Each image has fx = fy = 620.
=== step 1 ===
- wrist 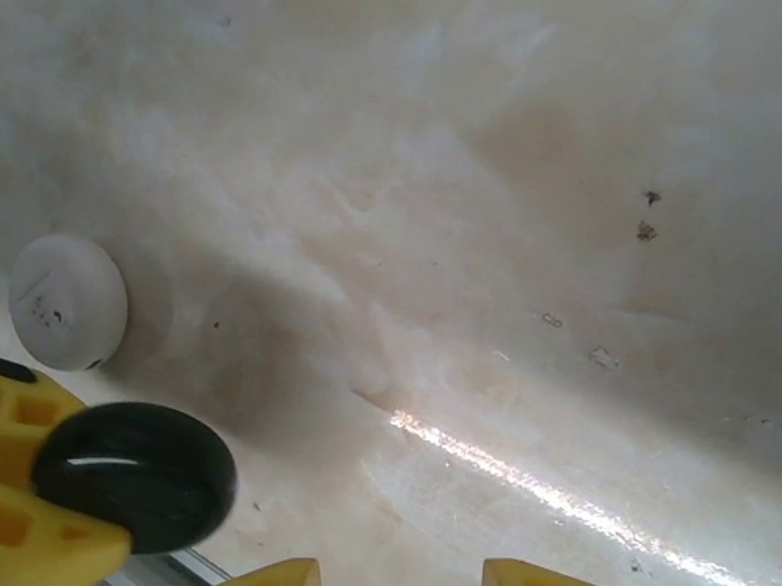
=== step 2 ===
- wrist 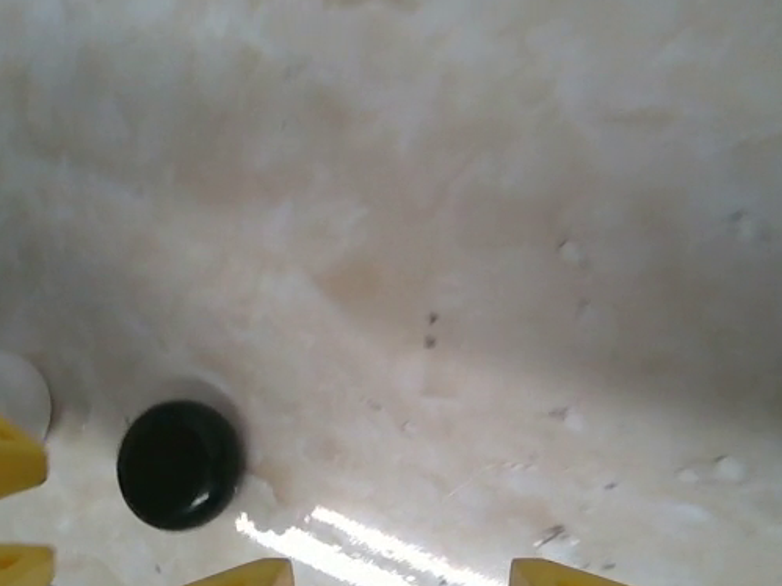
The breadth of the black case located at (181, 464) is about 4.9 cm.
